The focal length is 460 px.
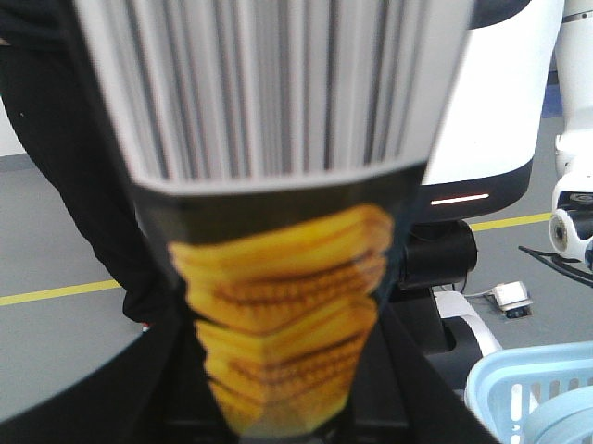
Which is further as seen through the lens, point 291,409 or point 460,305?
point 460,305

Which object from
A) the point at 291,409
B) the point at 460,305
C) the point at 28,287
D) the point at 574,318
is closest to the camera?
the point at 291,409

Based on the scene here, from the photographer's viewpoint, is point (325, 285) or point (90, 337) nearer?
point (325, 285)

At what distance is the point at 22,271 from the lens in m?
2.08

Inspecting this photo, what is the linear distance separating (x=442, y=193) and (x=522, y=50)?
0.629 ft

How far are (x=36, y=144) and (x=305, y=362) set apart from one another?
4.080 ft

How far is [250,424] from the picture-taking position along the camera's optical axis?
79 millimetres

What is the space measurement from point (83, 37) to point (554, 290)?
1.90 m

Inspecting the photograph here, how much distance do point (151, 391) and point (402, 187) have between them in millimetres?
51

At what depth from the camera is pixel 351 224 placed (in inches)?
2.36

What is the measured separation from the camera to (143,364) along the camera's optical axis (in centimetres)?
8.1

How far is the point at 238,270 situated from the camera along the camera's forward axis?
61 millimetres

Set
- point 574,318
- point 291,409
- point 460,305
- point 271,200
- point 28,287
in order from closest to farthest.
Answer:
point 271,200 → point 291,409 → point 460,305 → point 574,318 → point 28,287

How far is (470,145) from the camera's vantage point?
57.5 centimetres

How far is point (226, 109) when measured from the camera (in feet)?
0.17

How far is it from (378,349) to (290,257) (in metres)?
0.04

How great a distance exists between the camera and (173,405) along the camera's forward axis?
0.08 meters

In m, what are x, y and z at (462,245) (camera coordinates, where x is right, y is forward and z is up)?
(0.278, 0.726, -0.070)

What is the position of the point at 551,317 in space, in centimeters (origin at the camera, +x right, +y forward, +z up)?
(87.8, 152.9, -38.6)

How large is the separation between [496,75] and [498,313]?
125.7cm

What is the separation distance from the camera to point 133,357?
83 mm

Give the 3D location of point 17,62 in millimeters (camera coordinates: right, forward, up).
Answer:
(-599, 1022, 310)

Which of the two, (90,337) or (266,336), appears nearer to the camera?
(266,336)
